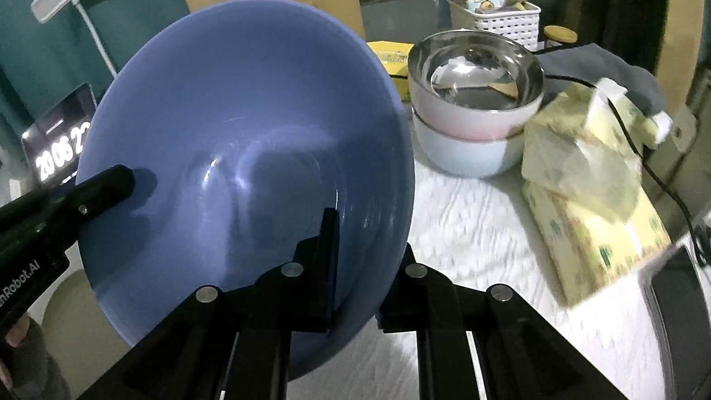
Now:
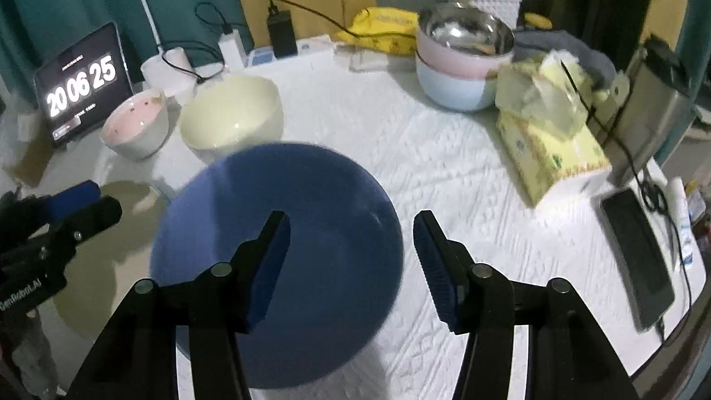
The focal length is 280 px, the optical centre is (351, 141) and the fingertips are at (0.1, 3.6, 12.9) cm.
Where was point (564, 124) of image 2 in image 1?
[617, 201]
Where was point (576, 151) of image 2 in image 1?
[630, 235]
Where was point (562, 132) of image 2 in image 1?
[613, 212]
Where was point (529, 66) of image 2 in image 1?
[569, 118]
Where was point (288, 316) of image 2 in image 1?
out of view
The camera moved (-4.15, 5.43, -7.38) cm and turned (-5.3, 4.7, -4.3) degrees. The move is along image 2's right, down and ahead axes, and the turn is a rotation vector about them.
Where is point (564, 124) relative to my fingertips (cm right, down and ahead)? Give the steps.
In image 1: (617, 201)
Lens distortion: too large to triangulate
Depth ≈ 20.3 cm
Right of the camera ≈ 19.6 cm
Down from the camera ≈ -1.6 cm
From the fingertips = (right, down, depth) - fingertips = (19.6, -1.6, 20.3) - (0.1, 3.6, 12.9) = (19.5, -5.2, 7.4) cm
Is that point where the fingertips would close? no
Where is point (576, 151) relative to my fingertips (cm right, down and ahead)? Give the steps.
In image 1: (630, 235)
Lens distortion: too large to triangulate
Depth ≈ 20.2 cm
Right of the camera ≈ 21.3 cm
Down from the camera ≈ 0.9 cm
From the fingertips = (right, down, depth) - fingertips = (21.3, 0.9, 20.2) - (0.1, 3.6, 12.9) = (21.2, -2.7, 7.3) cm
Is that point where the fingertips would close? no
